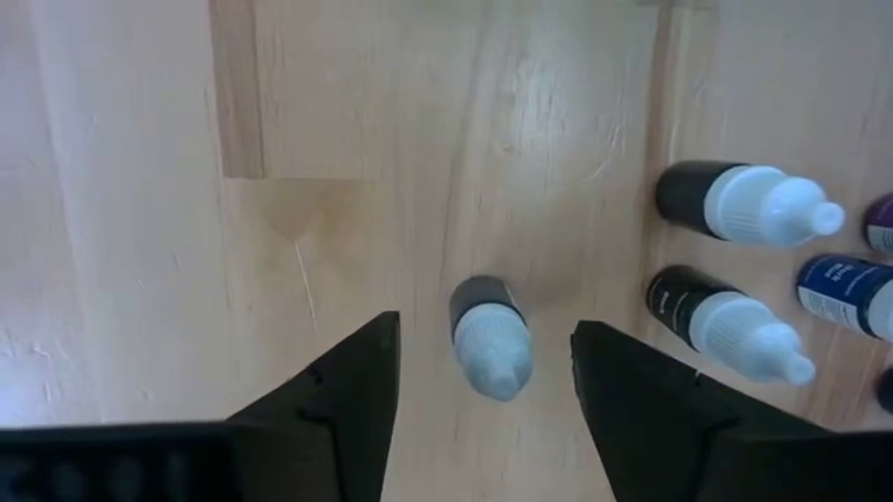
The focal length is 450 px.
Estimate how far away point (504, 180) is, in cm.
12.5
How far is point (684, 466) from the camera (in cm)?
6.4
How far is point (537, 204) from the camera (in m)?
0.127
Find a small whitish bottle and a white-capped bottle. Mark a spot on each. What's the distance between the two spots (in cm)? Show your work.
Small whitish bottle: pixel (723, 322), depth ~ 10.2 cm
White-capped bottle: pixel (491, 335), depth ~ 9.7 cm
Gap across the image ~ 5.3 cm
Depth gap = 10.2 - 9.7 = 0.5 cm
Straight-line distance = sqrt(gap across the image**2 + depth gap**2) = sqrt(5.3**2 + 0.5**2) = 5.3 cm
